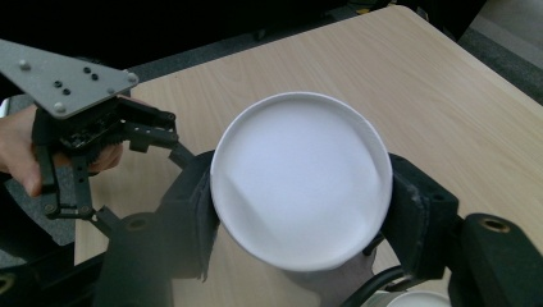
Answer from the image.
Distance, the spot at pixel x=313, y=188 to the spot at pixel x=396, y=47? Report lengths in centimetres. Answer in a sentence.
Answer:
Measured point to point, the spot at pixel x=313, y=188 and the spot at pixel x=396, y=47 are 44.7 cm apart.
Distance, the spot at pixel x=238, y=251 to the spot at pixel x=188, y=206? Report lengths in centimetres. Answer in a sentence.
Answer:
Measured point to point, the spot at pixel x=238, y=251 and the spot at pixel x=188, y=206 are 24.0 cm apart.
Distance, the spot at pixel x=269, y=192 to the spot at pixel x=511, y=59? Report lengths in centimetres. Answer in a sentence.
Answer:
Measured point to point, the spot at pixel x=269, y=192 and the spot at pixel x=511, y=59 are 176.1 cm apart.
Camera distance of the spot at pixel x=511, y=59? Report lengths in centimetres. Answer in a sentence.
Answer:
The spot at pixel x=511, y=59 is at a depth of 132.8 cm.
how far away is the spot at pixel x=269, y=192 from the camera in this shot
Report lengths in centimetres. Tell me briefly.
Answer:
The spot at pixel x=269, y=192 sits 8.3 cm from the camera.
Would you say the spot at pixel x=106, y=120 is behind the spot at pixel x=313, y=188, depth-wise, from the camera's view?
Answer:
yes
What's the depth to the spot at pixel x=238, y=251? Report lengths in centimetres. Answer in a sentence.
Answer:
The distance between the lens and the spot at pixel x=238, y=251 is 29.1 cm.
